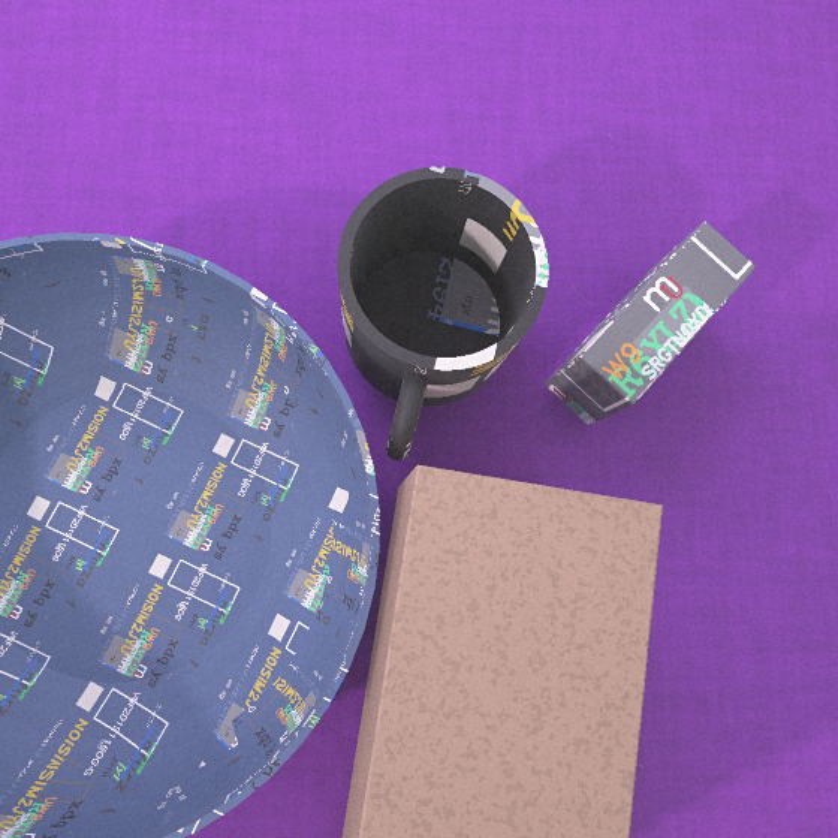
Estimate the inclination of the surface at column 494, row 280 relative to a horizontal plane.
Around 89°
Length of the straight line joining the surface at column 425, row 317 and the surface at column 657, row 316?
Around 11.2 cm
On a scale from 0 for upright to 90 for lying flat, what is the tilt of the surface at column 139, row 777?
Around 41°
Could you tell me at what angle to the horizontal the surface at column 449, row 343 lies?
Around 0°
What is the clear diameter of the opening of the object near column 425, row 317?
Around 7.4 cm
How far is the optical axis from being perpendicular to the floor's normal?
Around 81°
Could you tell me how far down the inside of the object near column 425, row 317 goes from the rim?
Around 7.8 cm
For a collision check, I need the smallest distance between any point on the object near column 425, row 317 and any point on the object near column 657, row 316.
Around 2.5 cm
